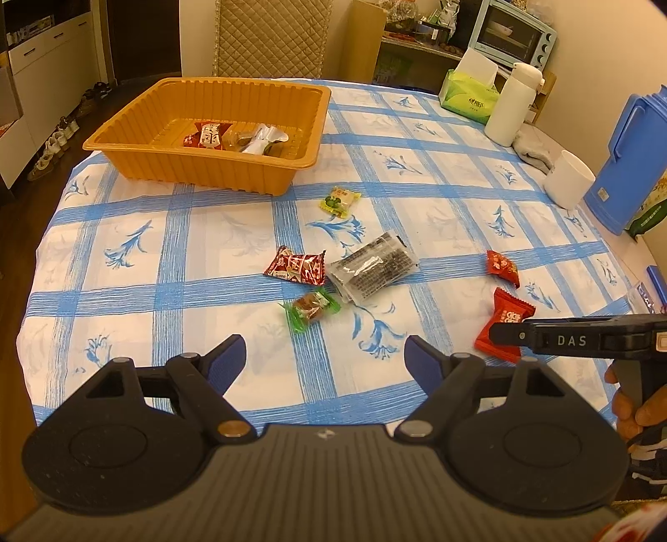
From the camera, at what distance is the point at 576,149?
3.153ft

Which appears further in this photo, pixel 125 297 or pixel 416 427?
pixel 125 297

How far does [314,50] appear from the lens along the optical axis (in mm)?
994

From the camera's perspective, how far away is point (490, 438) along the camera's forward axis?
51 mm

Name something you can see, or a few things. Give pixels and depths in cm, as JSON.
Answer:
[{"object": "quilted chair", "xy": [271, 37], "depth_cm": 92.1}, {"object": "white cup", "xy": [569, 179], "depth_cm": 39.6}, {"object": "larger red packet", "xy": [504, 306], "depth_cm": 26.0}, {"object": "small red candy", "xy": [503, 267], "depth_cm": 29.7}, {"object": "red-white candy", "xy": [297, 267], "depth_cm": 26.6}, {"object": "green-wrapped brown candy", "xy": [312, 311], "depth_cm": 24.1}]

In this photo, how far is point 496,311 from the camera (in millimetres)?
267

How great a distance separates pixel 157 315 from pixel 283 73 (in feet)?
3.699

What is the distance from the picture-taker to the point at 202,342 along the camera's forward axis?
224mm

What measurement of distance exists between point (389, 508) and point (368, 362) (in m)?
0.202

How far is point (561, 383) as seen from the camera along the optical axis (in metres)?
0.065

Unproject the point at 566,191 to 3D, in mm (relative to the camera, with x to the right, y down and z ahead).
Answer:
(421, -126, 412)

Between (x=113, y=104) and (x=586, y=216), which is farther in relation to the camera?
(x=113, y=104)

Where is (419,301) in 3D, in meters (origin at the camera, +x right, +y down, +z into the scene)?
(0.086, 0.035, 0.277)

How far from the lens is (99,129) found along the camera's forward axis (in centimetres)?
27.4

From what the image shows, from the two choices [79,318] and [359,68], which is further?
[359,68]

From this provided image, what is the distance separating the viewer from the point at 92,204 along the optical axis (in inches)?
11.49

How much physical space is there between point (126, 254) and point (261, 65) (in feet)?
3.456

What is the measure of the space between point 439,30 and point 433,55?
324mm
